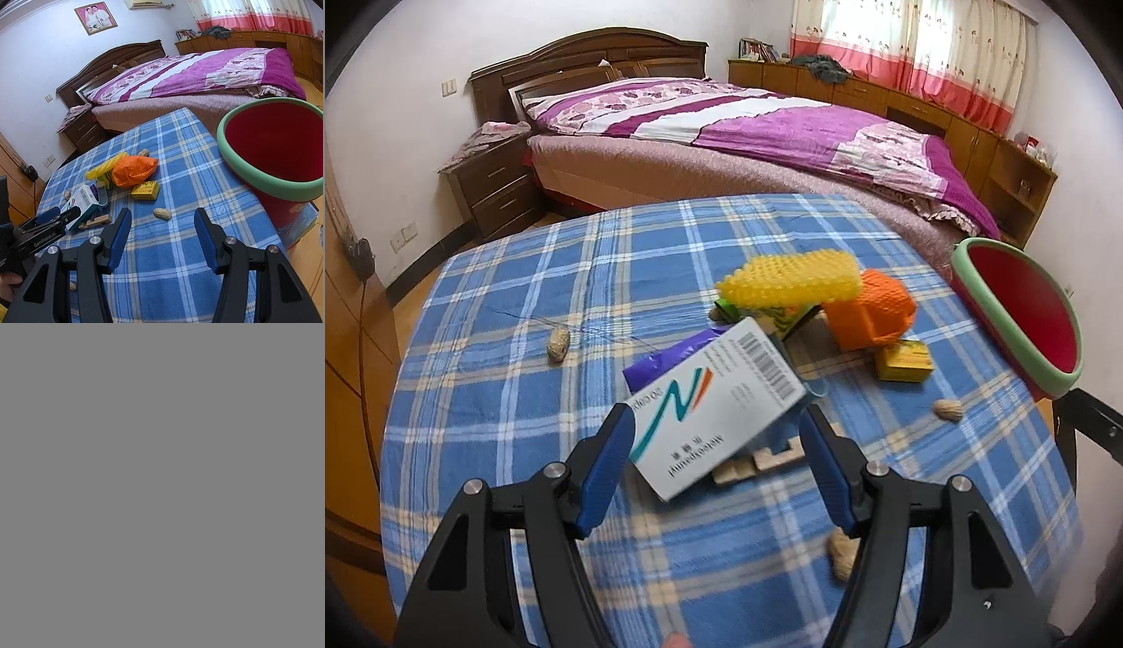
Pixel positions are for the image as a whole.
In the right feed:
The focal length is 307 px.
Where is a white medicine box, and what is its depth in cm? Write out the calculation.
Location: (719, 404)
Opposite edges: (676, 365), (737, 451)
Apparent size = sqrt((737 - 676)^2 + (451 - 365)^2) = 105 px
Actual size ≈ 4.9 cm
Depth = focal length * actual size / apparent size = 307 * 4.9 / 105 = 14.3 cm
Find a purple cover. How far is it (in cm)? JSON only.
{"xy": [774, 130], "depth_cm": 74.0}
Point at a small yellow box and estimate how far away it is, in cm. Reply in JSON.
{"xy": [902, 362], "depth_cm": 17.8}
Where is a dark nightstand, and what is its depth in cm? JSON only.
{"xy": [489, 185], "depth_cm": 103.4}
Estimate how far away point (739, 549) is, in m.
0.121
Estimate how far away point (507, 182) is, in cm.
111.0
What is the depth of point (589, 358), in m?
0.190
